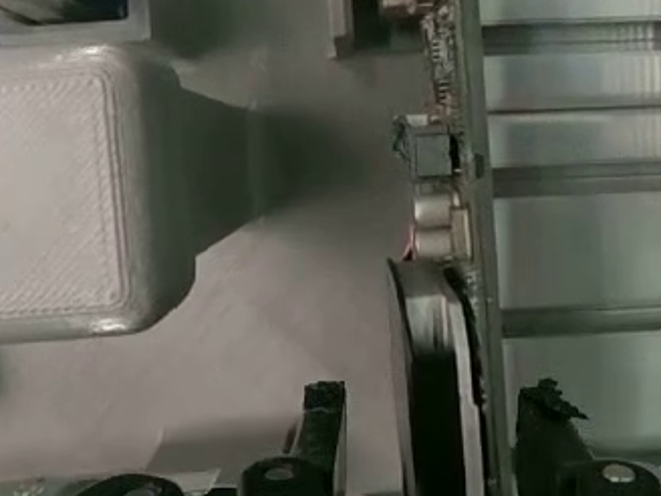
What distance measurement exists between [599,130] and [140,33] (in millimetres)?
126

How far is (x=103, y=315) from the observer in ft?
0.261

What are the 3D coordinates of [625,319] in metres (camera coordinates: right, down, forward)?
(0.084, 0.021, 0.223)

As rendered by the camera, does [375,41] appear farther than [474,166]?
Yes

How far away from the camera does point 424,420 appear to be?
14.7 centimetres

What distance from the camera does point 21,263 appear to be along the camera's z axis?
0.079 meters

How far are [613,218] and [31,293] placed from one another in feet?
0.586

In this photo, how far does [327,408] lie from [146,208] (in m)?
0.071

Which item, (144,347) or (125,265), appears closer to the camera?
(125,265)

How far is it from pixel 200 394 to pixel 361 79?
9.6 cm

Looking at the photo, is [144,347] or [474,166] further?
[144,347]

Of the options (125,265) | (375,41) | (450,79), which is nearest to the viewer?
(125,265)

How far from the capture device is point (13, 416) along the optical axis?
22.6 cm

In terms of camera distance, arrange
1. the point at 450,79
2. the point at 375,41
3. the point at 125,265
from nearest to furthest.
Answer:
1. the point at 125,265
2. the point at 450,79
3. the point at 375,41

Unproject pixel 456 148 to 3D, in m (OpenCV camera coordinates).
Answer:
(0.023, -0.018, 0.143)

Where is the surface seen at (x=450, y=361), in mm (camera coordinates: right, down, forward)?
(22, 20, 145)

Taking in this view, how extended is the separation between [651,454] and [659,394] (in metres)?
0.018

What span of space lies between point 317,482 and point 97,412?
0.135 m

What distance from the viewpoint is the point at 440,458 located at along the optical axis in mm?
148

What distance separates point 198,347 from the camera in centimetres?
22.3

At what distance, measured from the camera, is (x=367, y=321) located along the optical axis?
22.1 cm

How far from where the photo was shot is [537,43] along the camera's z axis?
0.705 ft

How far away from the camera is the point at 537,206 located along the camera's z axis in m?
0.221
